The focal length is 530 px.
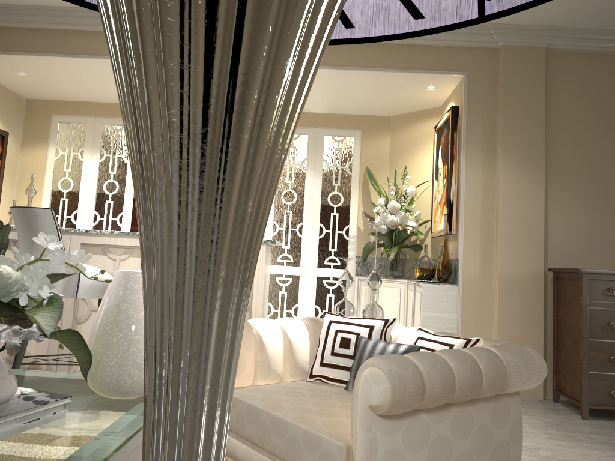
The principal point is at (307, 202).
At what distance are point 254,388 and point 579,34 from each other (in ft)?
10.5

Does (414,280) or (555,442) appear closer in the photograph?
(555,442)

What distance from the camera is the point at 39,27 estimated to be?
368 cm

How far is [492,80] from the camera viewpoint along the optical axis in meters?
3.55

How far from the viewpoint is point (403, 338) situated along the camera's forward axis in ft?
5.91

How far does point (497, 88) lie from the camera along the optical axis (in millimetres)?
3547

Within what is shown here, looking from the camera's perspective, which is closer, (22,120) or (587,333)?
(587,333)

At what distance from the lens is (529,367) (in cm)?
148

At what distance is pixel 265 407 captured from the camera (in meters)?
1.49

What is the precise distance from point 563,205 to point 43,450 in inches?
254

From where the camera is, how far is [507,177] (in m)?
3.42

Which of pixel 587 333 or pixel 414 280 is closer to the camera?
pixel 587 333

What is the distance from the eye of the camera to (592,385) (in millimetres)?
2890

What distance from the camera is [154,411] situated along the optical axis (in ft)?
0.59

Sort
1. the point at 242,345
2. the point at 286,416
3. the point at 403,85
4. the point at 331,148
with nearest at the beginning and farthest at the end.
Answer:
the point at 286,416 < the point at 242,345 < the point at 403,85 < the point at 331,148

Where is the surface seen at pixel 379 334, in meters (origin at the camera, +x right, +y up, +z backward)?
(0.24, -0.44, -1.79)

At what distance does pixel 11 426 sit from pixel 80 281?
126cm

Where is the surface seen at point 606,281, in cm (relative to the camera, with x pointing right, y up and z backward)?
(166, -44, -295)

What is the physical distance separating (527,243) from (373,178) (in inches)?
58.5

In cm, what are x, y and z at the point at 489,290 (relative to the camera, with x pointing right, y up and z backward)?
(116, -57, -340)

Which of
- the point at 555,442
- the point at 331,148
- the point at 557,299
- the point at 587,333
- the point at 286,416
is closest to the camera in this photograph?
the point at 286,416

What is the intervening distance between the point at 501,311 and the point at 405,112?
1.91 m

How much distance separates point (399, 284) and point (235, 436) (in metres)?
2.67
